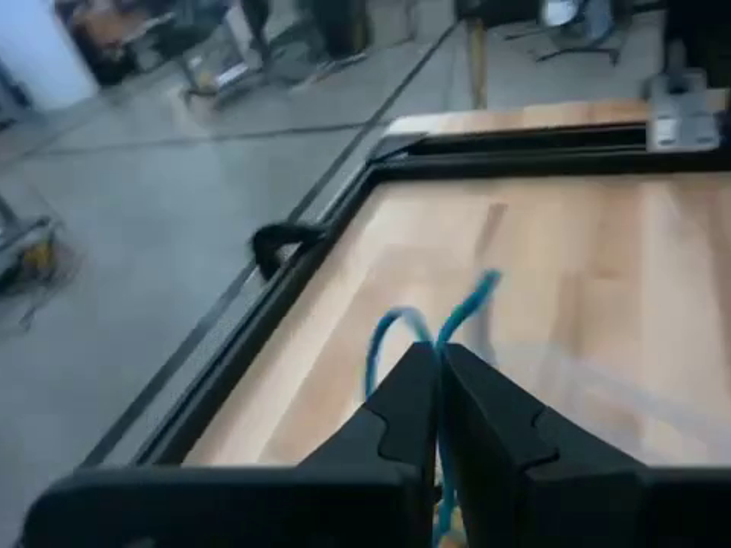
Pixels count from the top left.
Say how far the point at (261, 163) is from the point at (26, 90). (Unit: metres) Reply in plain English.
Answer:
The distance separating the point at (261, 163) and the point at (26, 90) is roughly 3.13 metres.
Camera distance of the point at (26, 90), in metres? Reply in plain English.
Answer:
The distance from the camera to the point at (26, 90) is 4.64 metres.
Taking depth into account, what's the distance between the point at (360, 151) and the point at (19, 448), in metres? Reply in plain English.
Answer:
The actual distance between the point at (360, 151) and the point at (19, 448) is close to 1.99 metres.
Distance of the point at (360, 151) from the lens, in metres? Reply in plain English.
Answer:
Measured from the camera, the point at (360, 151) is 2.75 metres away.
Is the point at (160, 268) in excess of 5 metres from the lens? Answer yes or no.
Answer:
no
